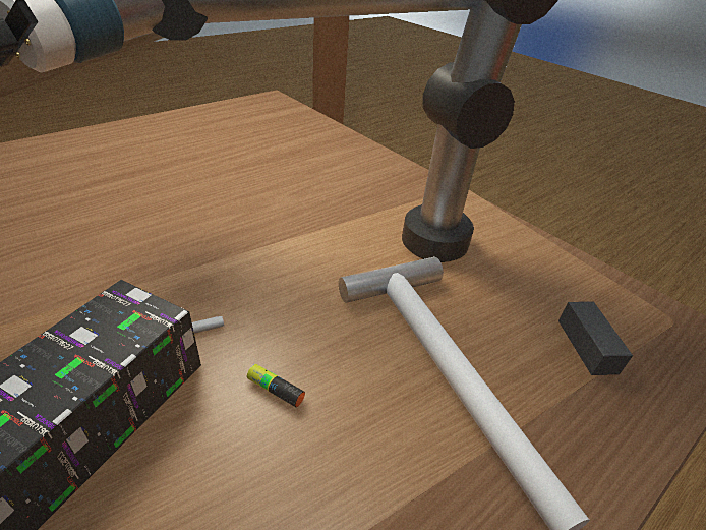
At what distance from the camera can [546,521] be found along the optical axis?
297 mm

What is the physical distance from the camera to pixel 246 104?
88.3 cm

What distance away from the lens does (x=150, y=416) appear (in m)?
0.34

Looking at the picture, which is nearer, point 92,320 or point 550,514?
point 550,514

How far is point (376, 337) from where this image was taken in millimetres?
430

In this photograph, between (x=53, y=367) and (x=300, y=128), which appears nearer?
(x=53, y=367)

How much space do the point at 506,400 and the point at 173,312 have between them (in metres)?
0.28

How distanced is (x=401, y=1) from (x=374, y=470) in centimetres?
38.1

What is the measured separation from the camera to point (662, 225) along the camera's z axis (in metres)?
2.26

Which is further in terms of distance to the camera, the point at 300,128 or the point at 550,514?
the point at 300,128

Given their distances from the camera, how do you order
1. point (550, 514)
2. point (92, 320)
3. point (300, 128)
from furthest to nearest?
point (300, 128) → point (92, 320) → point (550, 514)

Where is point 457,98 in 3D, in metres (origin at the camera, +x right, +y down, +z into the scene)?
(0.095, -0.152, 0.420)

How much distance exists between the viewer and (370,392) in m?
0.38

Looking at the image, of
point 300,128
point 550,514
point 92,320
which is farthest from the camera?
point 300,128

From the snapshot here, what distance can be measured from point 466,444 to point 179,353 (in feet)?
0.77

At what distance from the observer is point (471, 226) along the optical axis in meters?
0.53

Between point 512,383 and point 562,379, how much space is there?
4.7 centimetres

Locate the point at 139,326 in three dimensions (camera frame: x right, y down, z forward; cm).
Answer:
(-15.8, 4.5, 33.1)

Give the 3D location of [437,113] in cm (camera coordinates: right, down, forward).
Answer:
(8.3, -14.8, 44.9)

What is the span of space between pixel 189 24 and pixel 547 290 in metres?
0.45

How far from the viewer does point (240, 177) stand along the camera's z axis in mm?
655

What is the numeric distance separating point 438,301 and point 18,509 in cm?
37.5

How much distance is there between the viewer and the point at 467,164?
18.49 inches
